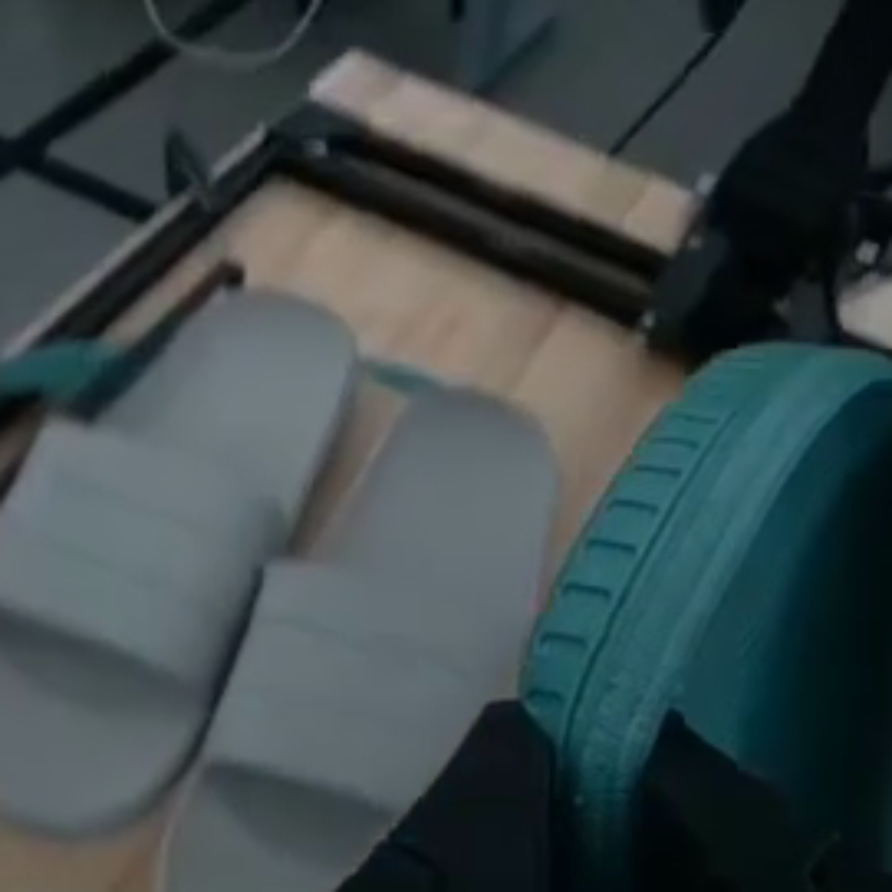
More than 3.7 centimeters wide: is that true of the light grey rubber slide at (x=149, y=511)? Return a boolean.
True
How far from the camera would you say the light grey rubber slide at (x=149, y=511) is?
36.9 centimeters.
